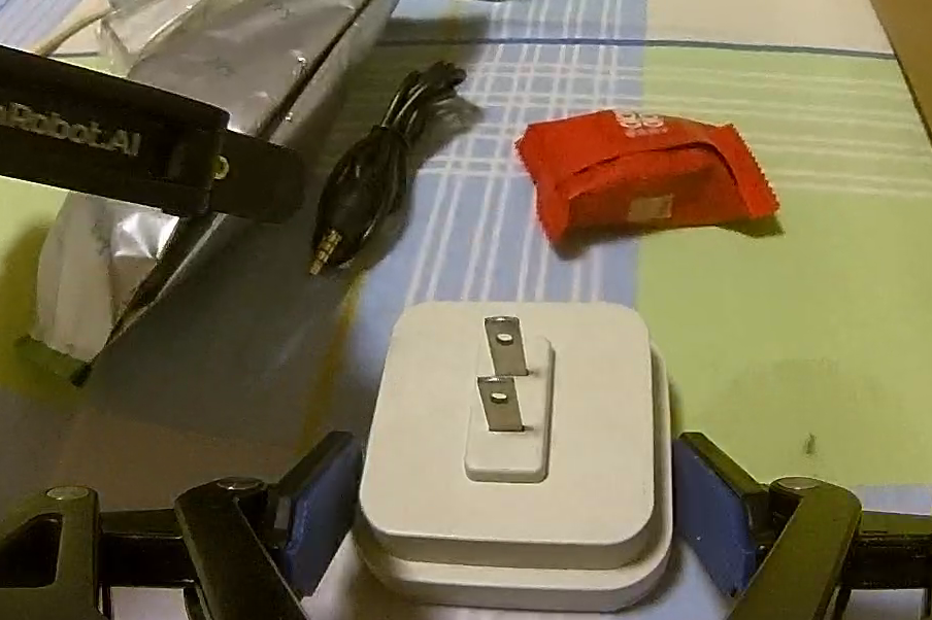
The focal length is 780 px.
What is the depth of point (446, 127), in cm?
25.7
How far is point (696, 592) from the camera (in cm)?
14.9
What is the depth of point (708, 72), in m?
0.27
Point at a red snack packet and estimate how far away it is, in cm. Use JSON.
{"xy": [611, 167], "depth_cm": 20.9}
